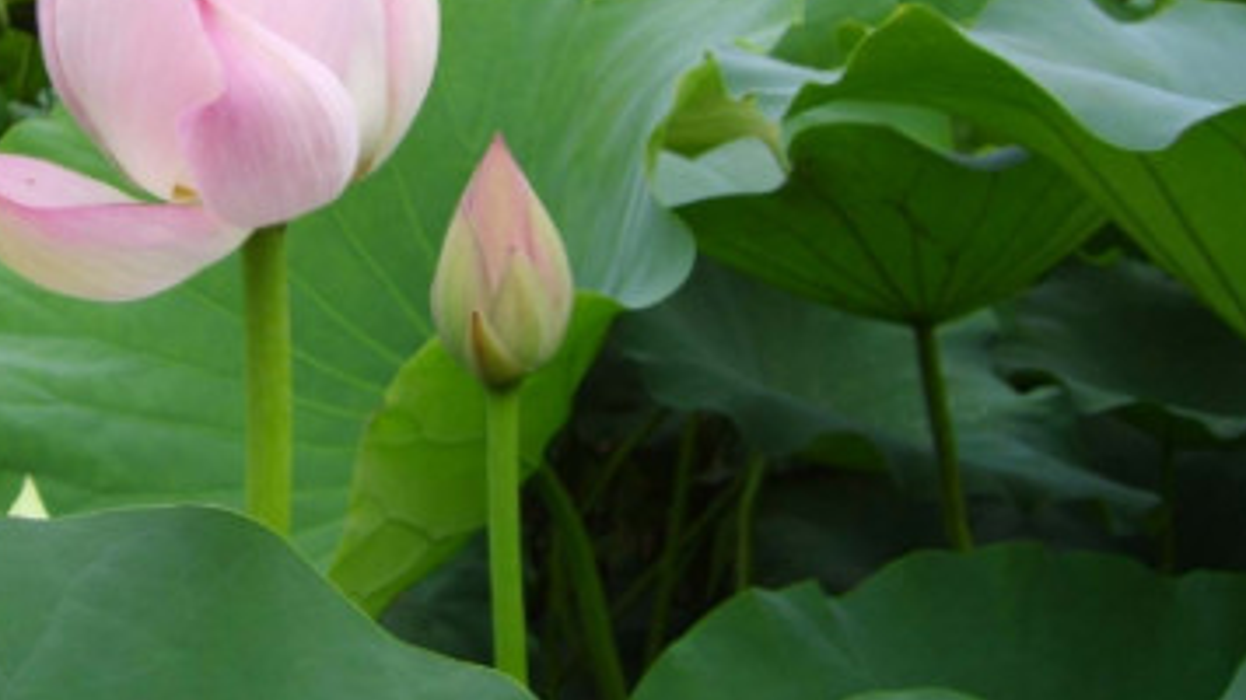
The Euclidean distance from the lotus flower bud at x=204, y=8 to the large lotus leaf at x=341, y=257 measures 420mm.
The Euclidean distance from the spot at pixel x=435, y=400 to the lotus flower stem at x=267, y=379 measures 200mm.
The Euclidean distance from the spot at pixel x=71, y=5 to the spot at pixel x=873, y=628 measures 461mm.
